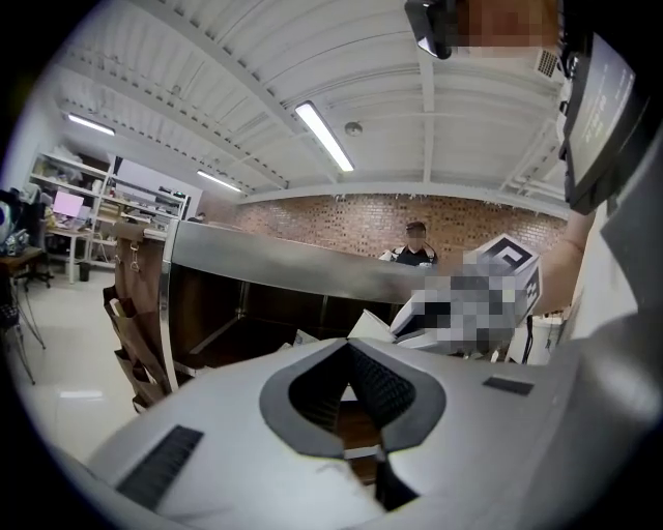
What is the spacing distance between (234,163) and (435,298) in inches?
144.92

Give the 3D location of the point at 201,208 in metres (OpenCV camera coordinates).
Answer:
(-3.417, -1.361, 3.107)

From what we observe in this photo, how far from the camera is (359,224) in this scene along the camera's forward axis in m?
2.460

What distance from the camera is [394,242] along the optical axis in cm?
220.8

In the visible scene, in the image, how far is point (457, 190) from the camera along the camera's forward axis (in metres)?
1.854

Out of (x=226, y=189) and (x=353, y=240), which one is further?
(x=226, y=189)

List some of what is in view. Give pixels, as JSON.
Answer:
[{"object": "person", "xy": [415, 245]}]

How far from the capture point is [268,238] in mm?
244

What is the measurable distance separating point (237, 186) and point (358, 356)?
4.487 metres

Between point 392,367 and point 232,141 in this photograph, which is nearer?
point 392,367

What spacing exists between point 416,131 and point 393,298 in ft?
6.906

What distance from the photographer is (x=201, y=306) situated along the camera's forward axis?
0.329 meters

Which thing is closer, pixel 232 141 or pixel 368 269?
pixel 368 269

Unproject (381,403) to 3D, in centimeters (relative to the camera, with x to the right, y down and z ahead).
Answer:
(2.6, 8.1, 6.9)

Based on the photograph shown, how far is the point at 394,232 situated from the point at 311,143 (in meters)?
1.792

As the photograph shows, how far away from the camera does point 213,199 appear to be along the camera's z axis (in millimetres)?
3317

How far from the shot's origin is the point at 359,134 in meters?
1.361

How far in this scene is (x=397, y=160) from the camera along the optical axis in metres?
2.000
